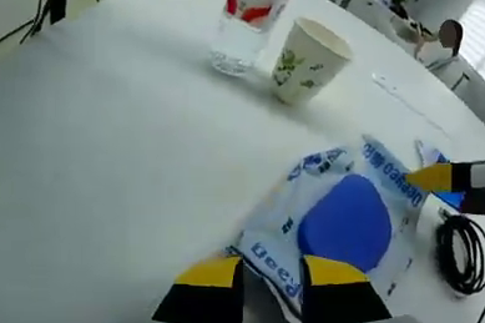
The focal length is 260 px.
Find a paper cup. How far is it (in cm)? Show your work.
Location: (308, 60)
Edge pixels: (282, 50), (330, 81)
Apparent size = √((330 − 282)² + (81 − 50)²) = 57 px
True size ≈ 5.9 cm
Depth = focal length × true size ÷ apparent size = 260 × 5.9 ÷ 57 = 26.9 cm
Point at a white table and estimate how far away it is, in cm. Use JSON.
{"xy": [76, 157], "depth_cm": 14.4}
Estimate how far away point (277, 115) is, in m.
0.27
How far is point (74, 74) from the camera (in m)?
0.18
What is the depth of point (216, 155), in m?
0.20
